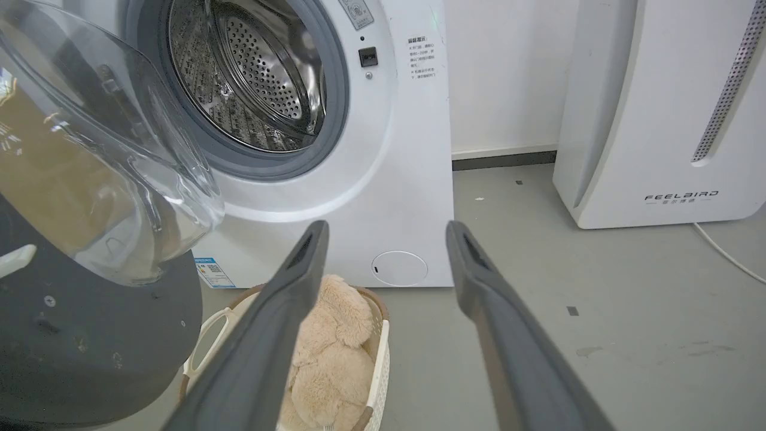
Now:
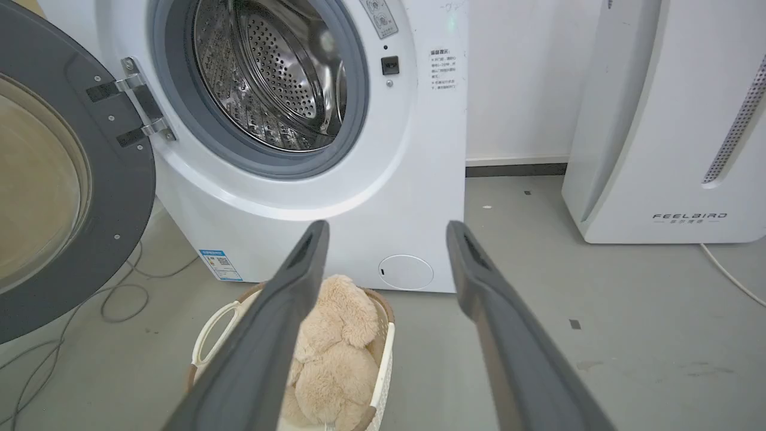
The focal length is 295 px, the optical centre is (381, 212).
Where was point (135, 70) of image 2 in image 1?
[111, 76]
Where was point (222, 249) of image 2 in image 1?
[212, 256]
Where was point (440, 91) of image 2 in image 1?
[420, 81]
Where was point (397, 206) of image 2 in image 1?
[386, 201]
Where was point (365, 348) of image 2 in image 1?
[360, 348]
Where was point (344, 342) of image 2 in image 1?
[339, 343]
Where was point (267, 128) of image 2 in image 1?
[252, 131]
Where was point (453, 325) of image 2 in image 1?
[450, 320]
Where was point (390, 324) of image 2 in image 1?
[384, 322]
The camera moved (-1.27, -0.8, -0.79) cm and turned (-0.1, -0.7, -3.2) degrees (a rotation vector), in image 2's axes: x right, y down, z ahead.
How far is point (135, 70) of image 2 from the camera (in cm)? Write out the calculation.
In image 1: (111, 76)
Lens distortion: too large to triangulate
Depth ≈ 45.3 cm
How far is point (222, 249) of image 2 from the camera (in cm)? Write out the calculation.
In image 1: (212, 256)
Lens distortion: small
With the camera's turn undone = (212, 256) rotated by (0.1, 0.7, 3.2) degrees = (215, 246)
Disparity in x = 215 − 222 = -7 px, too small to triangulate
Depth ≈ 67.0 cm
